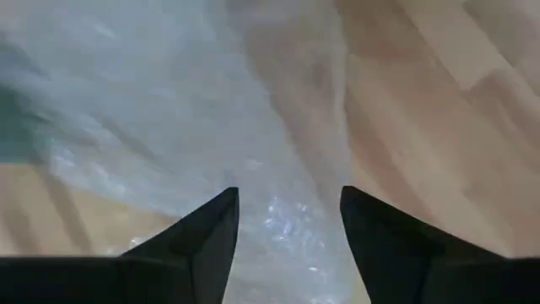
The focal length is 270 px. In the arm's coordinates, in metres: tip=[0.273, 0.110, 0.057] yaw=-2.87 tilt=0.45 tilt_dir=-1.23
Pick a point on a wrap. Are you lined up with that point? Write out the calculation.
Wrap: pixel (286, 110)
Going straight down, the gripper lands at: (289, 191)
Error right in the picture ~ -0.002 m
Error up in the picture ~ 0.055 m
Picture right, in the arm's axes = (cos(yaw), sin(yaw)) = (cos(-2.87), sin(-2.87)) = (-0.963, -0.268)
Picture up, in the arm's axes = (-sin(yaw), cos(yaw)) = (0.268, -0.963)
Move = error right * picture right + error up * picture up = -0.002 * (-0.963, -0.268) + 0.055 * (0.268, -0.963) = (0.017, -0.052) m
Target = tip + move = (0.273, 0.110) + (0.017, -0.052) = (0.290, 0.058) m
Distance to move = sqrt(0.017**2 + (-0.052)**2) = 0.055 m
Lined up (within 0.02 m)? 0.055 >= 0.02, so no
